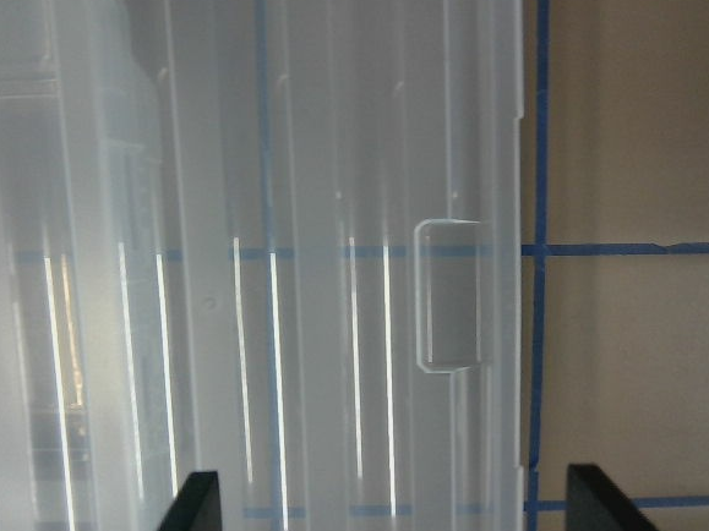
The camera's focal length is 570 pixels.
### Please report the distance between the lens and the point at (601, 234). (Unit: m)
Approximately 0.499 m.

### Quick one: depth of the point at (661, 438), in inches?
20.4 in, roughly.

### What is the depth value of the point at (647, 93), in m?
0.489 m, roughly.

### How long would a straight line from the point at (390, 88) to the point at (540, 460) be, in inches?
Estimated: 14.1 in.

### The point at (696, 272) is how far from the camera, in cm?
Close to 50.5 cm.

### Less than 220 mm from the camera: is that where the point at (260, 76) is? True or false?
False

